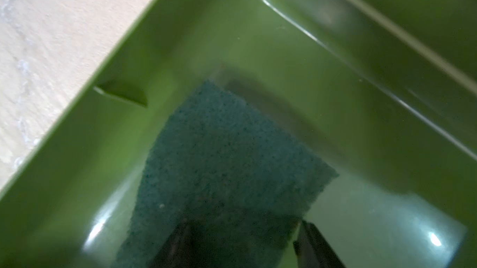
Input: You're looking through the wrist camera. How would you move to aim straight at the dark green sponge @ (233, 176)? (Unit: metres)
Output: left by 0.006, up by 0.017
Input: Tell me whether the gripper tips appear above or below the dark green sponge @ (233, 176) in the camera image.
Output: below
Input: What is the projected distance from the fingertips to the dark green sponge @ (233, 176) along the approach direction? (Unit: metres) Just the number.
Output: 0.017
